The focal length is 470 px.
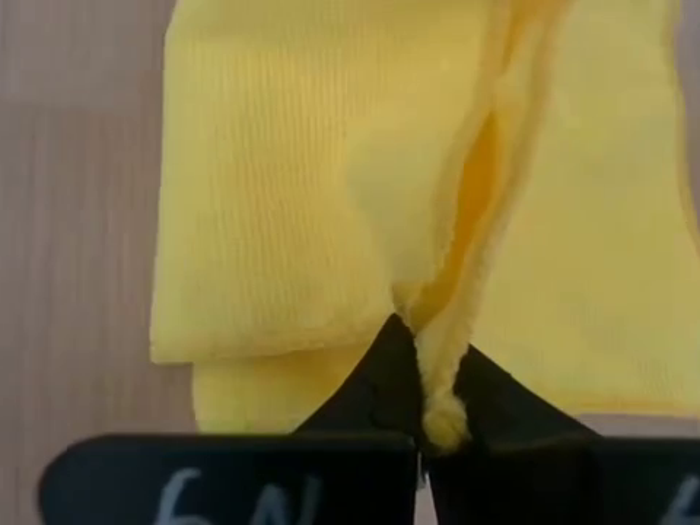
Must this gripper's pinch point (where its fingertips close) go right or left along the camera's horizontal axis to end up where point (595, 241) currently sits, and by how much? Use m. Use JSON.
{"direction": "right", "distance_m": 0.075}

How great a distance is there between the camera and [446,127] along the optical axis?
0.516ft

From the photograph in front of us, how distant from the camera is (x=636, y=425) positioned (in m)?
0.166

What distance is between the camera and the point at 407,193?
150 millimetres

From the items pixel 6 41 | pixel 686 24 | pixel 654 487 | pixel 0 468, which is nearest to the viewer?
pixel 654 487

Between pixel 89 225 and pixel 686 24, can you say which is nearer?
pixel 89 225

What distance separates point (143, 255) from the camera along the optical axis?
14.1 cm

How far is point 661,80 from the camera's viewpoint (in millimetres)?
190

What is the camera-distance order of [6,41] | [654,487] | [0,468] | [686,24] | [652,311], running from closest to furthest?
[654,487] < [0,468] < [6,41] < [652,311] < [686,24]

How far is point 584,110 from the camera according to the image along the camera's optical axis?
177mm

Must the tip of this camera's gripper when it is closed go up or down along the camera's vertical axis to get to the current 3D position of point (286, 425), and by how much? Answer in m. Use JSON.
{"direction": "down", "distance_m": 0.028}

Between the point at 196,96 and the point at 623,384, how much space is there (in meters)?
0.171

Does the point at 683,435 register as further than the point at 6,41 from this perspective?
Yes

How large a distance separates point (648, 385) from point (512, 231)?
74 millimetres

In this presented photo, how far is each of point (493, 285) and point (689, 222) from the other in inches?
3.65

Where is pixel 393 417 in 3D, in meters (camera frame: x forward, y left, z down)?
(0.064, -0.006, 0.021)

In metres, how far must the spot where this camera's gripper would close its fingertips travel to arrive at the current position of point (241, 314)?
0.053

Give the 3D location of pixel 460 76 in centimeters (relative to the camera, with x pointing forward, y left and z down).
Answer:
(16.4, -3.8, -6.5)

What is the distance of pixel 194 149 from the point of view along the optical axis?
14.3cm

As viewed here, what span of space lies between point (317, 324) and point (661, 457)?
4.26 inches

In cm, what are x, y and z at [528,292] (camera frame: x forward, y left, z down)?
(16.0, -6.1, 1.0)

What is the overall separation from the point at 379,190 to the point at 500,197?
4.6cm

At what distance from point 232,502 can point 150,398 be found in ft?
0.350

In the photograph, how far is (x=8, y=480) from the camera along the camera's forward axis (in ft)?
0.399

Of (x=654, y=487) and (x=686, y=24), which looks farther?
(x=686, y=24)

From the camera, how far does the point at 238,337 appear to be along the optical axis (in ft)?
0.440

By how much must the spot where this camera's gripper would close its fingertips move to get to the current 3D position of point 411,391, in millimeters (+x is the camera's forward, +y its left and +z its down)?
(-28, 5, 3)
